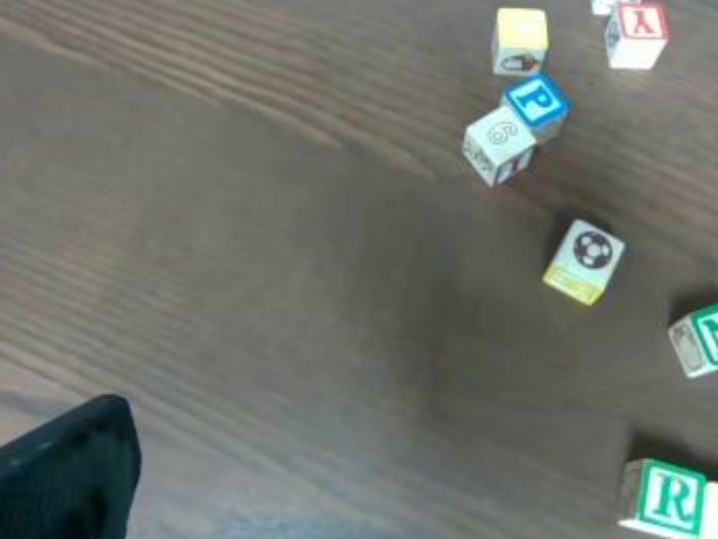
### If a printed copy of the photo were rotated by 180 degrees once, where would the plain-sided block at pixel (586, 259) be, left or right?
Left

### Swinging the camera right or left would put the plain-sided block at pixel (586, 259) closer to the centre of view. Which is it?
Right

